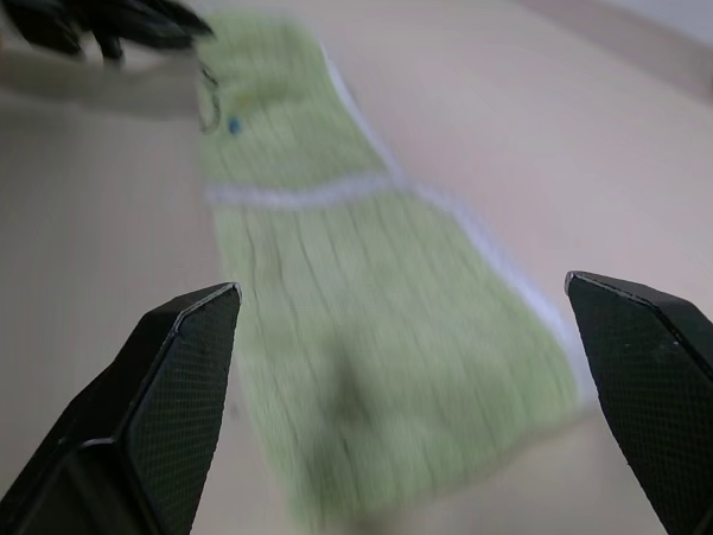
What's the front-to-back distance from the point at (313, 482) to the towel @ (342, 292), relative to the camera?
Options: 5.5 cm | 3.3 cm
Answer: 5.5 cm
Which one is closer to the lens, the point at (425, 266) or the point at (151, 376), in this image?
Options: the point at (151, 376) | the point at (425, 266)
Answer: the point at (151, 376)
Let me know the depth of the point at (244, 234).
Options: 22.9 cm | 79.5 cm | 148.1 cm | 42.7 cm
Answer: 22.9 cm
What depth would a depth sensor at the camera report for the point at (673, 310)?
Options: 1.7 cm | 3.5 cm | 7.3 cm | 0.8 cm
Answer: 7.3 cm
What's the distance to the point at (511, 324) from the camera position?
Options: 72.0 cm | 19.6 cm | 37.5 cm
Answer: 19.6 cm
How far away does the point at (204, 242) sit from the point where this was shot?
Options: 53.2 cm | 34.5 cm | 14.5 cm | 22.4 cm
Answer: 22.4 cm
What's the distance between the point at (244, 234) and the towel @ (342, 292)?
Options: 6.1 cm | 12.1 cm
Answer: 6.1 cm
